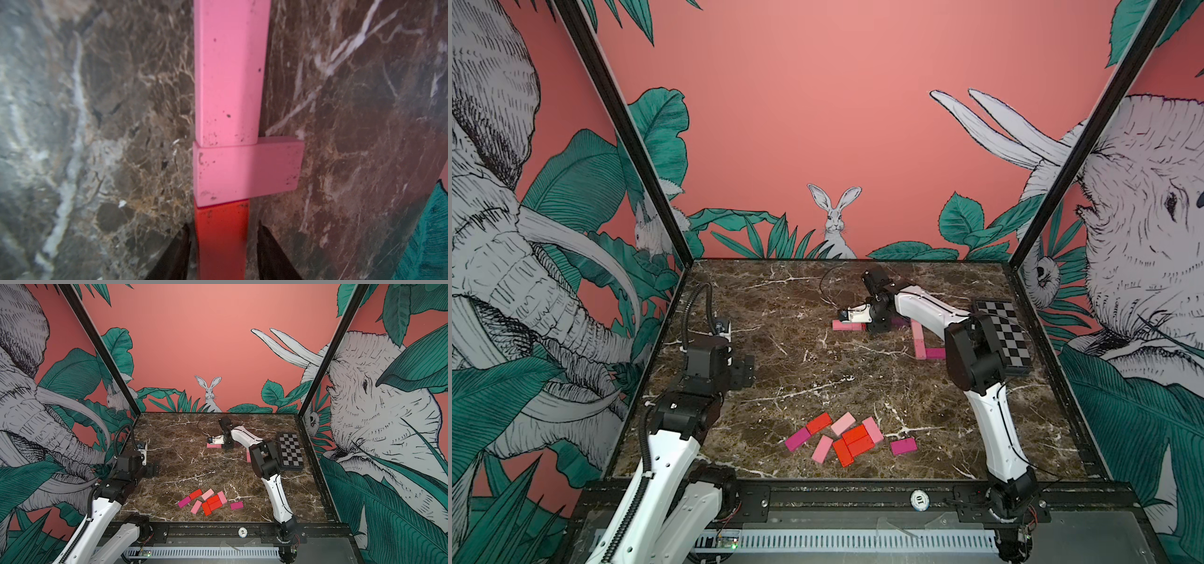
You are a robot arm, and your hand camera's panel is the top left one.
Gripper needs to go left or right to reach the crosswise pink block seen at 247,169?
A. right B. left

A

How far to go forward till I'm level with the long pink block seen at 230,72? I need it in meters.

0.009m

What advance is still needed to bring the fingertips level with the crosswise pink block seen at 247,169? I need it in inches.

0.2in

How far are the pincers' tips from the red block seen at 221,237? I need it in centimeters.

0.6cm

